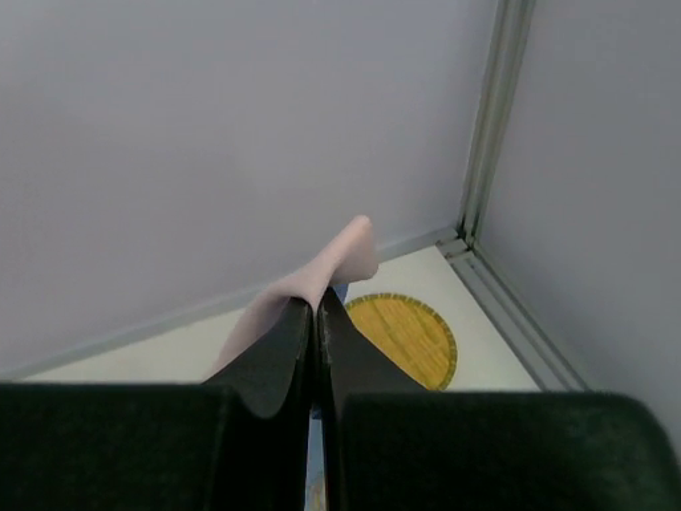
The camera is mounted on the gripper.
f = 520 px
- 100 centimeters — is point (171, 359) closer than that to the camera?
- Yes
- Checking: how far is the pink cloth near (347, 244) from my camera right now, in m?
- 0.135 meters
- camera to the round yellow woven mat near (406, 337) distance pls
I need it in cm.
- 70.9 centimeters
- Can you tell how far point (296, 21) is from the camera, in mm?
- 519 millimeters
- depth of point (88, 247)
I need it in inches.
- 24.2 inches
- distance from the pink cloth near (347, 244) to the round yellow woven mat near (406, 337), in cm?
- 59.1 centimeters
